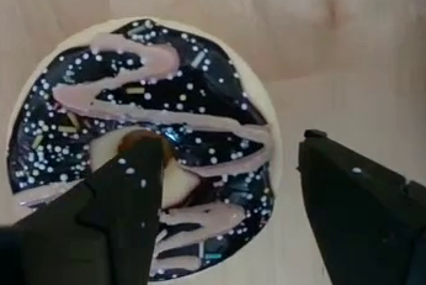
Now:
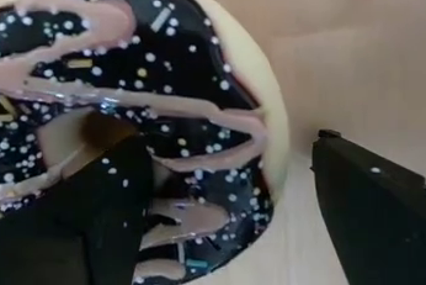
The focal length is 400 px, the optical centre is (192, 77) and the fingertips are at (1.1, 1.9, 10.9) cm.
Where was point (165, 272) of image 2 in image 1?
[183, 265]
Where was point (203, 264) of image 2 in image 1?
[218, 256]
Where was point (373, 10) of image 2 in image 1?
[338, 59]
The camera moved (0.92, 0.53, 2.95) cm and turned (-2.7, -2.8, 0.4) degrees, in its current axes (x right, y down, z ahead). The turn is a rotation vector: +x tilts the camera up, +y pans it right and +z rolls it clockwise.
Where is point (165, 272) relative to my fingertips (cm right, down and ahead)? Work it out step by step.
Same point in image 1: (183, 265)
Lens distortion: small
With the camera's turn undone = (183, 265) rotated by (2.7, 2.8, -0.4) degrees = (204, 242)
Shift in x = 204 - 165 = 39 px
Pixels from centre = 204 - 192 = 12 px
Depth = (focal length · move right - pixels from centre · move ahead) / shift = (400 · 0.92 - 12 · 2.95) / 39 = (368 - 35.4) / 39 = 332.6 / 39 = 8.5 cm
Right of the camera = (x - centre x) · depth / focal length = (165 - 192) · 8.5 / 400 = -0.6 cm
Down from the camera = (y - centre y) · depth / focal length = (272 - 77) · 8.5 / 400 = 4.1 cm
Offset = (right, down, depth) - fingertips = (-0.6, 4.1, 8.5) - (1.1, 1.9, 10.9) = (-1.7, 2.2, -2.4) cm
Would the fingertips close on that exact spot? maybe
